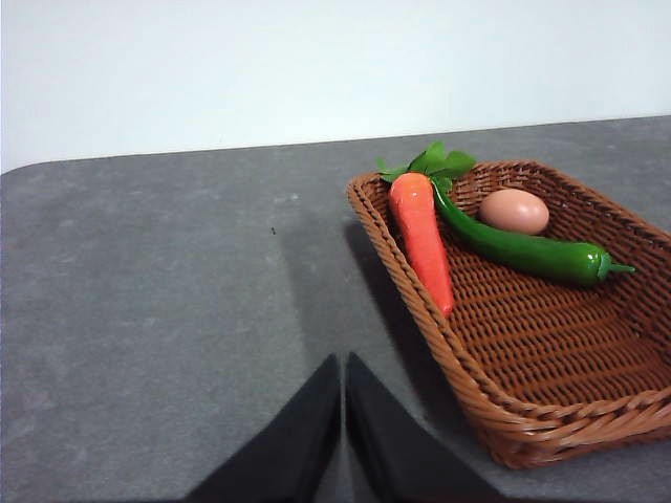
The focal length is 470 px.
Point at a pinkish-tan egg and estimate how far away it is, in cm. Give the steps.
Pixel: (514, 210)
Edge pixels: (482, 202), (549, 219)
Apparent span = √((549 − 482)² + (219 − 202)²) = 69 px
Actual span ≈ 5.8 cm
Depth = focal length × actual span / apparent span = 470 × 5.8 / 69 = 39.5 cm
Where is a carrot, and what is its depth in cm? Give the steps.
Pixel: (425, 236)
Edge pixels: (406, 249), (442, 241)
Apparent span = √((442 − 406)² + (249 − 241)²) = 37 px
Actual span ≈ 2.9 cm
Depth = focal length × actual span / apparent span = 470 × 2.9 / 37 = 36.8 cm
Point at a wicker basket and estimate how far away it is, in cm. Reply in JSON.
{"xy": [546, 356], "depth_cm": 30.0}
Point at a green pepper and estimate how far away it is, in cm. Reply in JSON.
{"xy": [524, 250], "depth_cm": 36.7}
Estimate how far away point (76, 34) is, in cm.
61.1
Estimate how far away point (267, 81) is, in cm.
68.6
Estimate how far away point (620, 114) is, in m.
0.825
